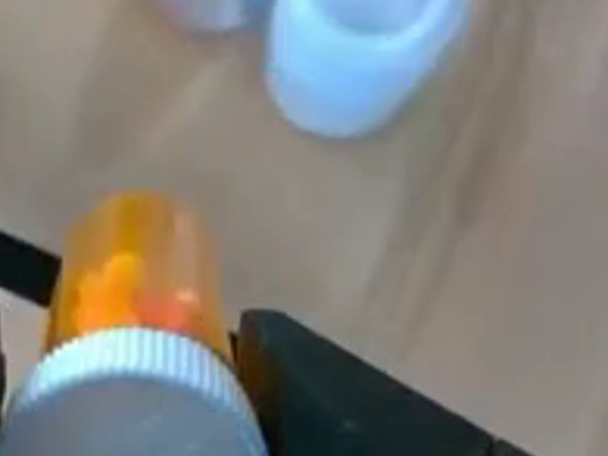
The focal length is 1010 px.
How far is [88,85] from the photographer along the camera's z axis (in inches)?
9.34

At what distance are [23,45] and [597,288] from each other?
0.238 m

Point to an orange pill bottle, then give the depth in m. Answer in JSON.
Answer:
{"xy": [129, 407], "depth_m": 0.085}

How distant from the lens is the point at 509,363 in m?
0.388

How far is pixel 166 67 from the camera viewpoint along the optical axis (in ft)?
0.786

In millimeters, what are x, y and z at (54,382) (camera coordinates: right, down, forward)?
(-21, 13, 85)

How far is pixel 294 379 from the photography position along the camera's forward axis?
91 millimetres

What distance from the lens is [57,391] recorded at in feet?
0.276

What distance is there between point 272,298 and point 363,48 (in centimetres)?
7.2

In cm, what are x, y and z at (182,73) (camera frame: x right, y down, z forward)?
(-2.9, -3.7, 24.0)

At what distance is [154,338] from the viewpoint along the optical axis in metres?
0.091

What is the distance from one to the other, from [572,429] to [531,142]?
10.2cm

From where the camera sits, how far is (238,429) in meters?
0.088

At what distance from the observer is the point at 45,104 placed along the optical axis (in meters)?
0.236
